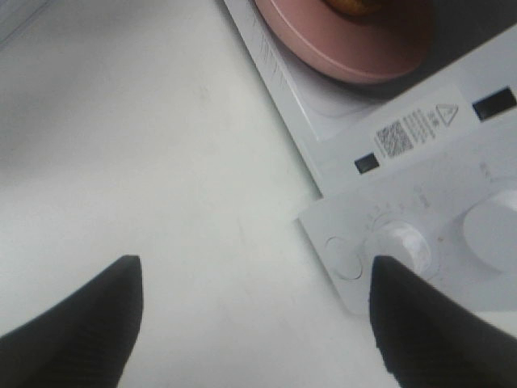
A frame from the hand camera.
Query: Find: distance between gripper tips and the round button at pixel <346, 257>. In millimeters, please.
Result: The gap from the gripper tips to the round button at pixel <346, 257> is around 198 mm.
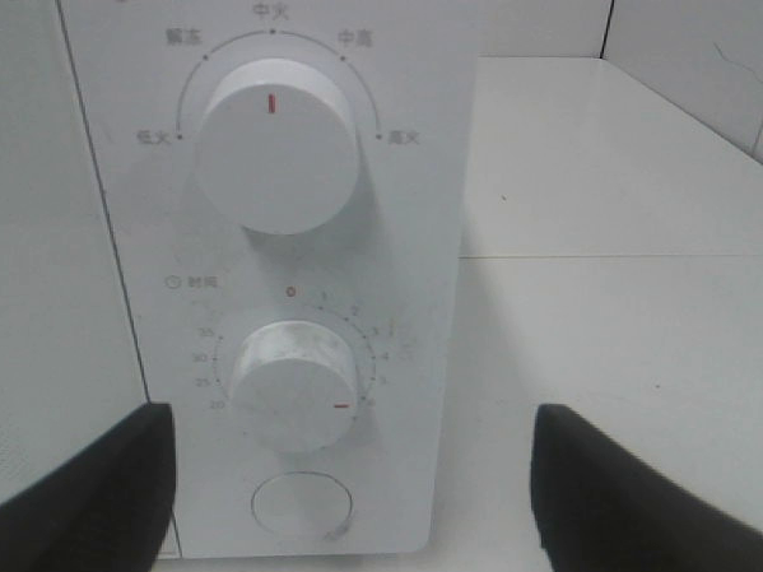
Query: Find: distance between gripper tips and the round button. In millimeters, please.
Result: The gap from the gripper tips to the round button is around 120 mm.
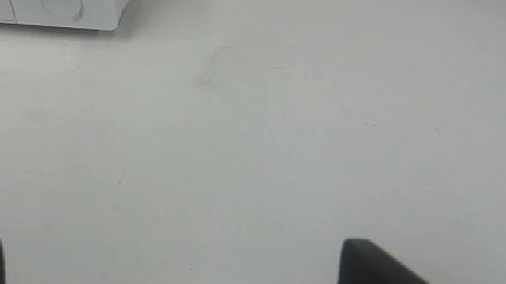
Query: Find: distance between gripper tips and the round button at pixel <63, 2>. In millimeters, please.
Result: The gap from the gripper tips to the round button at pixel <63, 2> is around 425 mm.
